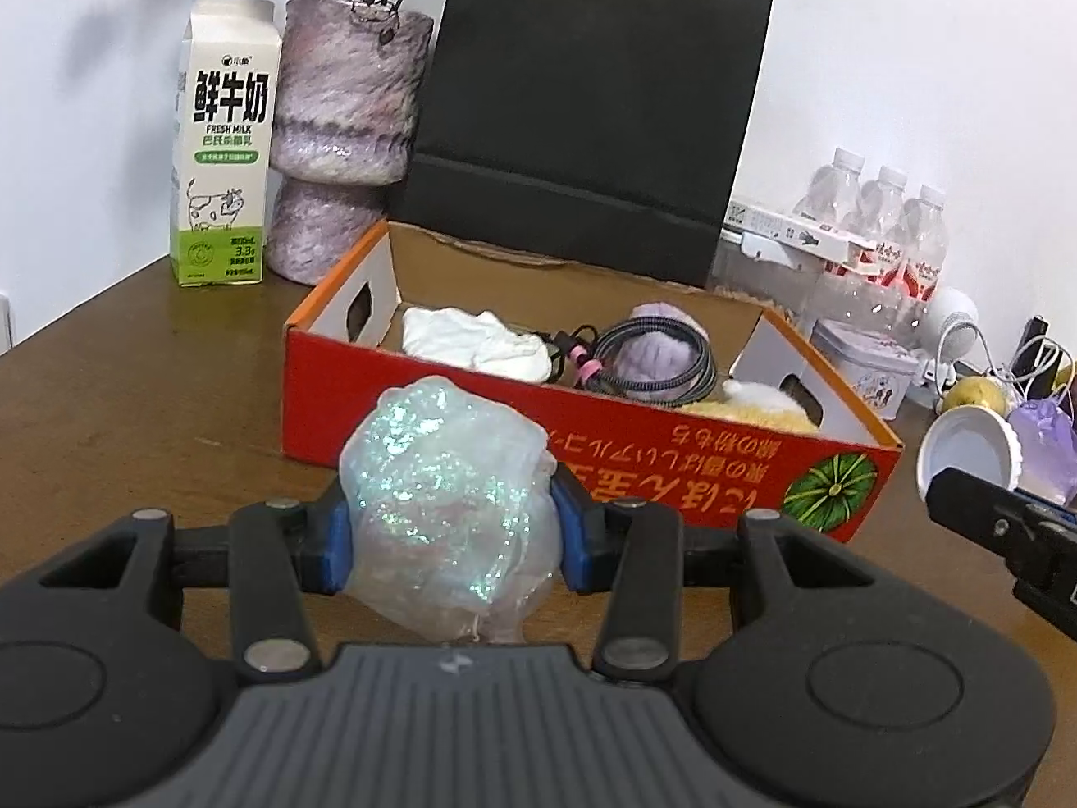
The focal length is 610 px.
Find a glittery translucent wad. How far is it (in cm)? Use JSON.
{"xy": [449, 502], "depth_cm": 11.6}
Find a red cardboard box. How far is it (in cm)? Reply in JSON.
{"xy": [625, 460], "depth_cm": 27.3}
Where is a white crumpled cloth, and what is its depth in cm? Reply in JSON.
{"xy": [474, 342], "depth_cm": 32.5}
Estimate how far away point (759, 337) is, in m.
0.46
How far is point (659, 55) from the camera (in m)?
0.42
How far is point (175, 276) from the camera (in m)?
0.48
